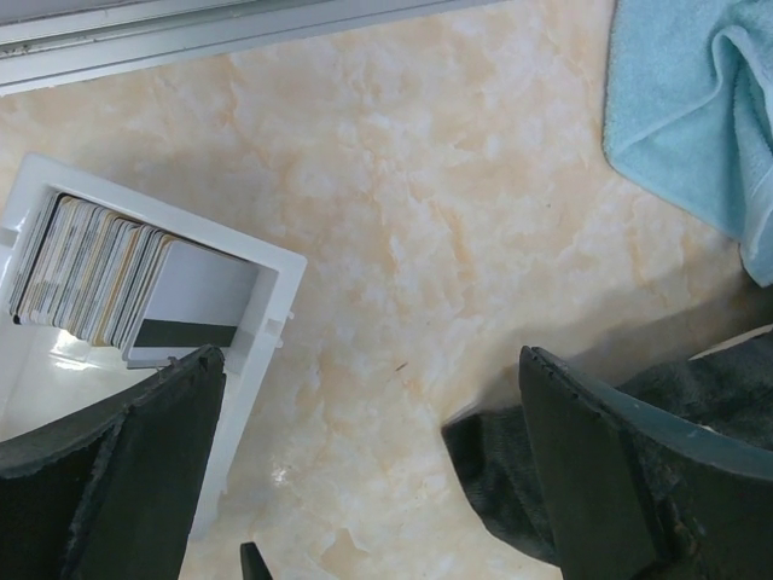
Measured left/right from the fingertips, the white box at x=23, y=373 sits 18.6 centimeters left.
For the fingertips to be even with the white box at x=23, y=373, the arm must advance 6.3 centimeters.
